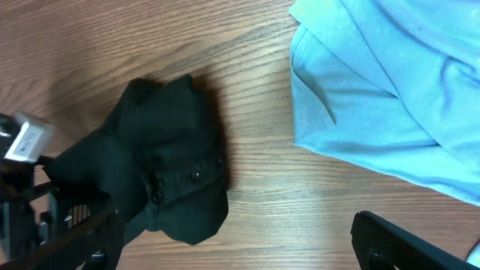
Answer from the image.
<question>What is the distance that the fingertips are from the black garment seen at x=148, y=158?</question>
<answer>20 cm away.</answer>
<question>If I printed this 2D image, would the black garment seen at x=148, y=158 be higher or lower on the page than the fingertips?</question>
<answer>The black garment seen at x=148, y=158 is higher in the 2D image.</answer>
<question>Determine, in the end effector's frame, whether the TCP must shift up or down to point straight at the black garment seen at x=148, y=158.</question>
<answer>You'd move down.</answer>
